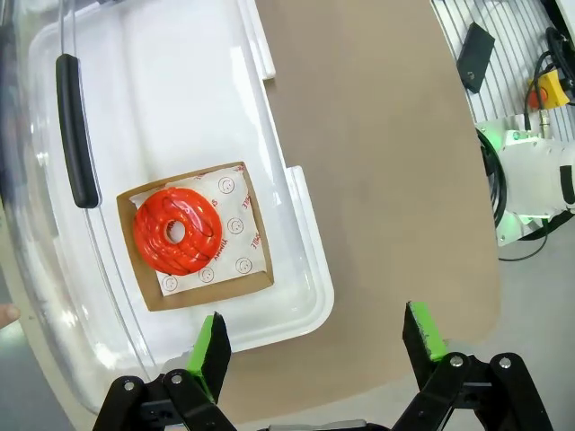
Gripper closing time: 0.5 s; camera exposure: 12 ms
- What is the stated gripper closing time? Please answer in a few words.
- 0.5 s
- How far from the camera would you say point [458, 314] is? Report lengths in meters.
- 0.395 m.
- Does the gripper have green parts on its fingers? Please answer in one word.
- Yes
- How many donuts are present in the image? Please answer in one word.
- One
- Tell me how far into the scene the red donut seen at [177, 231] sits, measured from the camera. Report lengths in meters.
- 0.322 m.
- the depth at the paper liner seen at [230, 204]? Report lengths in meters.
- 0.346 m.
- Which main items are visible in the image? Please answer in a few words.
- Glazed donut, cardboard tray, paper liner, white container, gripper fingers
